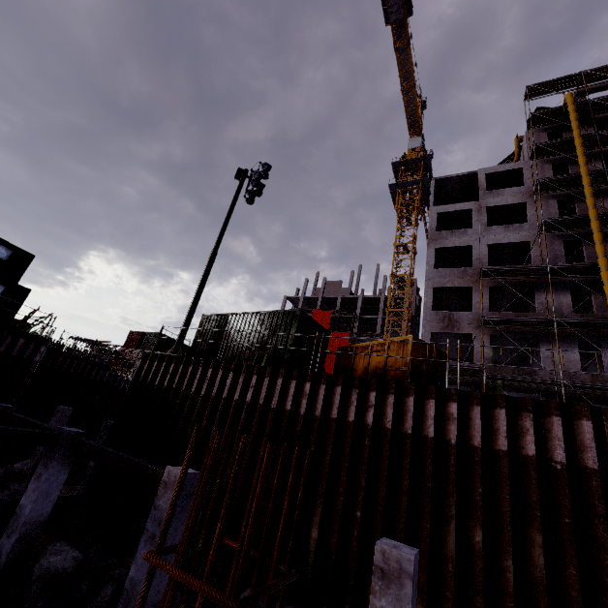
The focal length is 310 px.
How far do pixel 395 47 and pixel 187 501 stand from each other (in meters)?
53.1

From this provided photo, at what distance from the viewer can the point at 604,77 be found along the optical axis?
1081 inches

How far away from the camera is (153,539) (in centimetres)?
670

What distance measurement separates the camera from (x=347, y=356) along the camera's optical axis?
39.2ft

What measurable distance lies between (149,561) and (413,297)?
63.3 m

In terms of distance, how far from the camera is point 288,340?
38.7 ft

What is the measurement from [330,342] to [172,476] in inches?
1813

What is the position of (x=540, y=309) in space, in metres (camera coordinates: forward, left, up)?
(21.95, -16.72, -0.38)

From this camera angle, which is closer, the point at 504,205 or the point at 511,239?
the point at 511,239

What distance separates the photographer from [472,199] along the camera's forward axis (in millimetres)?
32461

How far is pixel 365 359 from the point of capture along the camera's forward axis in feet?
36.3

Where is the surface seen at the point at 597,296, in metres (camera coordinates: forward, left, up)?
(20.86, -19.72, 0.48)

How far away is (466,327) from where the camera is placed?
23457mm

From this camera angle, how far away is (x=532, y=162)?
1075 inches

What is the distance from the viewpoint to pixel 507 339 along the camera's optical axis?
2382 cm

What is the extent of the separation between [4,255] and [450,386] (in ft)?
105

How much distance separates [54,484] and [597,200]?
3556 centimetres

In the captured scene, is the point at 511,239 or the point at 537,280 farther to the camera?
the point at 511,239

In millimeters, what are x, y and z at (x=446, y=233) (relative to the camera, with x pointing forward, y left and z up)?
(27691, -12760, 6267)

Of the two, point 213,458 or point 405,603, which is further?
point 405,603

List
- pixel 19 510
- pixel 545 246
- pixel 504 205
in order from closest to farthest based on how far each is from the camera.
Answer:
pixel 19 510 < pixel 545 246 < pixel 504 205

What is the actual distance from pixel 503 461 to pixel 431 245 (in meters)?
23.8

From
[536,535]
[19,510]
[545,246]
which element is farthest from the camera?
[545,246]
